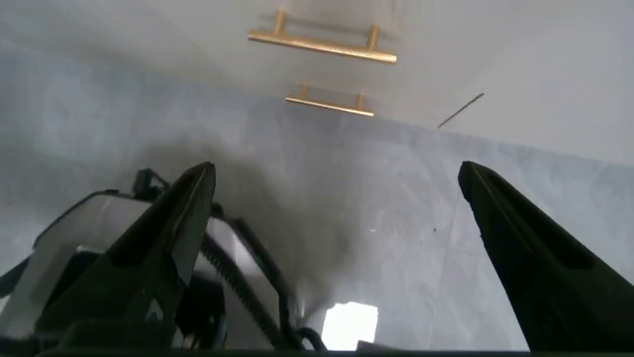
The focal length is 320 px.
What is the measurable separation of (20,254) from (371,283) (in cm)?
85.5

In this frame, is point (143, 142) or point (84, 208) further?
point (143, 142)

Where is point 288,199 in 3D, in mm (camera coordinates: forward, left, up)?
(716, 60, -50)

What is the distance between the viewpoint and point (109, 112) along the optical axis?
0.736 meters

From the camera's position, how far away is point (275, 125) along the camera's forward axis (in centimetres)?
70.2

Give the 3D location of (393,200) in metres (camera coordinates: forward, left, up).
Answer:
(0.681, -0.164, -0.050)

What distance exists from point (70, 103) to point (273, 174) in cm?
51.0

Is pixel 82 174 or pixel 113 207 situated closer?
pixel 113 207

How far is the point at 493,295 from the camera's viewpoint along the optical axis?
0.670 meters

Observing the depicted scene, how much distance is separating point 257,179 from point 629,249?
2.527 ft

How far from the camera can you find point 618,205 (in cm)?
64.5

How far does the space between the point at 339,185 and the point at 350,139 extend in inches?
4.01

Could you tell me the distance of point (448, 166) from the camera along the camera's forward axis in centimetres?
66.9

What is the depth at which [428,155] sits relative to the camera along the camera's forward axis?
2.203ft

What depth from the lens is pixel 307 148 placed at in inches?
27.35

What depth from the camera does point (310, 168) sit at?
27.45 inches

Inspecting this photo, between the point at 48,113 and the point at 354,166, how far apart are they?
0.735m

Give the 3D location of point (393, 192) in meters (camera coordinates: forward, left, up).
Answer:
(0.681, -0.164, -0.033)

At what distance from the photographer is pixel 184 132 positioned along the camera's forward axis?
716 millimetres

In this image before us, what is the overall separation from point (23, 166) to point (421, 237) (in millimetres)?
958
